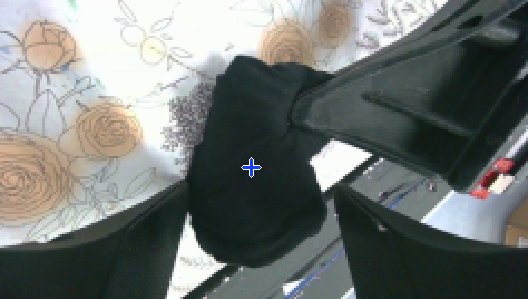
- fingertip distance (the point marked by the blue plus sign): 2 cm.
